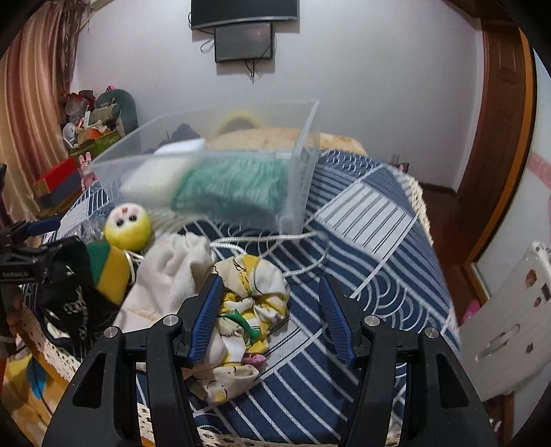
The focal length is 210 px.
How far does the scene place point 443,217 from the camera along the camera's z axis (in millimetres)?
1341

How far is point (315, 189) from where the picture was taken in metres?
0.21

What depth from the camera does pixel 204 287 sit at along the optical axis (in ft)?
0.32

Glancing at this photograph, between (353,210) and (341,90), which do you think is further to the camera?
(341,90)

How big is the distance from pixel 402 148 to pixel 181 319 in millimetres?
1905

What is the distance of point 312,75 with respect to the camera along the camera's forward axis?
1.17 metres

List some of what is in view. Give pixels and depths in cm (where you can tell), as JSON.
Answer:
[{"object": "white cloth", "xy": [172, 265], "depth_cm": 12.1}, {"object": "white cord", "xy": [289, 237]}, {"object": "yellow plush doll", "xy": [127, 227], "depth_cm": 15.7}, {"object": "blue-and-white patterned cloth", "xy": [379, 241], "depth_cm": 15.4}, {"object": "crumpled yellow-and-white printed cloth", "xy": [255, 296], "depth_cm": 11.8}, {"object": "clear plastic bin", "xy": [303, 179]}]

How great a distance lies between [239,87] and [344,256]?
4.999 feet

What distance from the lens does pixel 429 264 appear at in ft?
0.45

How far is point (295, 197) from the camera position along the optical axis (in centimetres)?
13.9

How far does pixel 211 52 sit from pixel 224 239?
62.11 inches

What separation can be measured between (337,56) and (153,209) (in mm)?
1547

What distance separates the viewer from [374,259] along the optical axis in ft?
0.47

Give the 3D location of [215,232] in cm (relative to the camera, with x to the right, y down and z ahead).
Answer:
(-4.7, 0.4, 18.1)

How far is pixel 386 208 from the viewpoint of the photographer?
0.589ft

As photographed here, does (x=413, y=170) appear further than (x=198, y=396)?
Yes

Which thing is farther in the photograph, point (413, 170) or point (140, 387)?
point (413, 170)

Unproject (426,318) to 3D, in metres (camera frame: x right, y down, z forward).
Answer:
(0.109, 0.063, 0.109)
